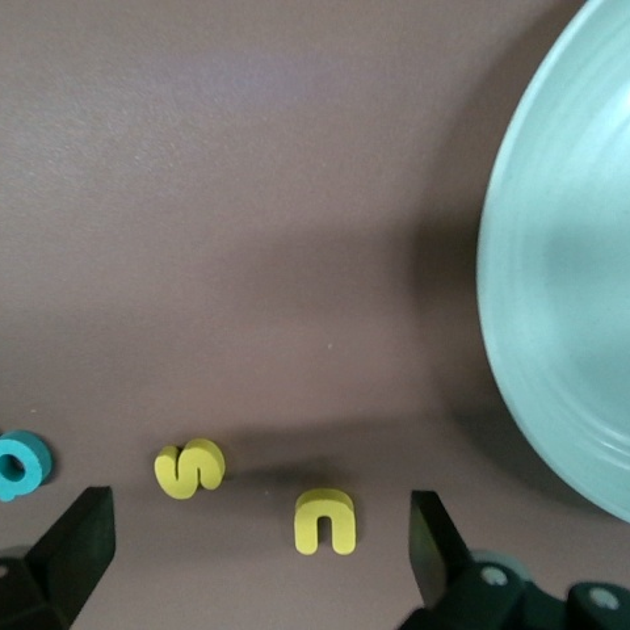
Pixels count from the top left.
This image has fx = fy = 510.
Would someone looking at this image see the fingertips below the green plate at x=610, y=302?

Yes.

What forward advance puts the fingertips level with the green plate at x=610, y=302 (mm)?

13 millimetres more.

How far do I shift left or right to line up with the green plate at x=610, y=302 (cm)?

Looks like 12 centimetres right.

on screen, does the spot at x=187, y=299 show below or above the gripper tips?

In the image, the spot at x=187, y=299 is above the gripper tips.

